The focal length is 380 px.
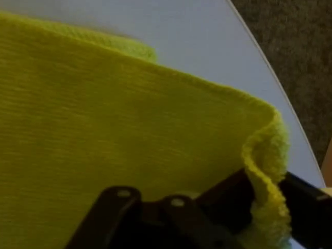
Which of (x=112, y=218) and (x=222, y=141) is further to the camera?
(x=222, y=141)

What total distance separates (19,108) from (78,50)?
3.2 cm

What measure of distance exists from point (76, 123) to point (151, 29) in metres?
0.058

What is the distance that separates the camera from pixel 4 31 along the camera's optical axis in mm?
144

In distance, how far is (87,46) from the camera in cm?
15.4

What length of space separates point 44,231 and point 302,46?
4.268ft

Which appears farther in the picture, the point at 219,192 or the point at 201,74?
the point at 201,74

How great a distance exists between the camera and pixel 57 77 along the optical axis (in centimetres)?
15.3

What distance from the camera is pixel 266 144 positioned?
154 mm

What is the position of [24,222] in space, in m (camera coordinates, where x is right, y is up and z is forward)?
(-0.059, -0.041, 0.160)

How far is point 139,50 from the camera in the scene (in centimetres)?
17.6

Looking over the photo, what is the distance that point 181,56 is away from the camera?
191mm

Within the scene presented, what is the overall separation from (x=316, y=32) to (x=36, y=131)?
1340mm

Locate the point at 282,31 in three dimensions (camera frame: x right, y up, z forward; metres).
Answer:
(0.388, 0.311, 1.244)

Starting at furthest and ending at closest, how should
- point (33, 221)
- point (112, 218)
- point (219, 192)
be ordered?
point (33, 221), point (219, 192), point (112, 218)

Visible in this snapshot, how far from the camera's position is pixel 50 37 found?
0.489 ft

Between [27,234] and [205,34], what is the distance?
125 millimetres

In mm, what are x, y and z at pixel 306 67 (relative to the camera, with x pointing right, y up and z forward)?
(508, 207, 1344)

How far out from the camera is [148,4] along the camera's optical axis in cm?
17.5

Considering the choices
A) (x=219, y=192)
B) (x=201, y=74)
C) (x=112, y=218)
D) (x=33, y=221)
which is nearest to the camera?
(x=112, y=218)

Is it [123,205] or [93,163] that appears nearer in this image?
[123,205]

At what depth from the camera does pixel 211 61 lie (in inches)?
7.89

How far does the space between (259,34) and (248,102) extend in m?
1.113
